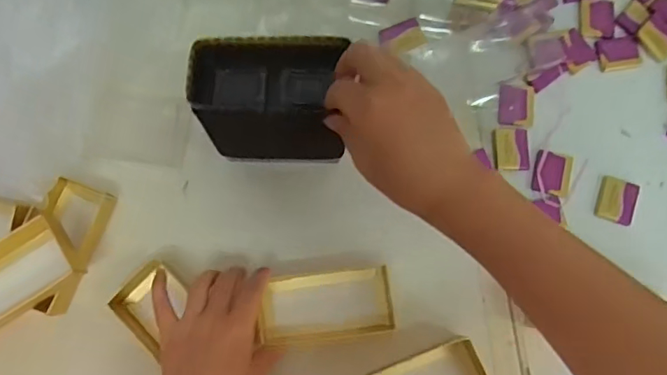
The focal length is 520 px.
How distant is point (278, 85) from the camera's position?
38.4cm

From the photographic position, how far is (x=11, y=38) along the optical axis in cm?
40.8

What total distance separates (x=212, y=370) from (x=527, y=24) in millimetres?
426

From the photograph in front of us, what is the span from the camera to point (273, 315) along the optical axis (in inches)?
17.94

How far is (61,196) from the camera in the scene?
1.552 ft

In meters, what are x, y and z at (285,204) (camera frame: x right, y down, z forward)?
(-0.044, 0.016, 0.473)

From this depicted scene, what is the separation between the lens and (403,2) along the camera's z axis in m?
0.521

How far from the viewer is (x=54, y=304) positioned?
1.421 ft

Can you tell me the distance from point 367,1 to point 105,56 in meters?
0.254

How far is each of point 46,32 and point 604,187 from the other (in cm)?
50.5

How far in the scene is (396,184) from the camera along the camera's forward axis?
306 mm

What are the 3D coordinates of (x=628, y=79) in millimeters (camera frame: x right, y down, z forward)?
(284, -104, 515)

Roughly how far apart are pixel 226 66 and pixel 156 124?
137 millimetres

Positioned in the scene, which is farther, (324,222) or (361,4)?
(361,4)

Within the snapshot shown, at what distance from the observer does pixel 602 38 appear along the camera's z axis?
0.524 metres

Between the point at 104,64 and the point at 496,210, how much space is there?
1.169 feet

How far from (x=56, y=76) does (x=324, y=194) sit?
0.247 meters

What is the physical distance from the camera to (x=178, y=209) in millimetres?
481

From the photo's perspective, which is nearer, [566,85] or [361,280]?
[361,280]

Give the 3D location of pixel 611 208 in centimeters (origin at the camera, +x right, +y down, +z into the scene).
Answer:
(25.4, 2.0, 48.6)

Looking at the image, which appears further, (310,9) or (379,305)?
(310,9)
